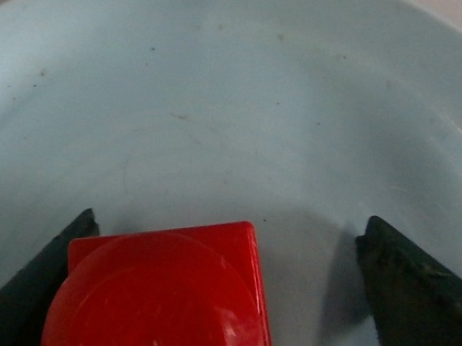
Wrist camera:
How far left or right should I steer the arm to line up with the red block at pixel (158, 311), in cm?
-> left: 1.3cm
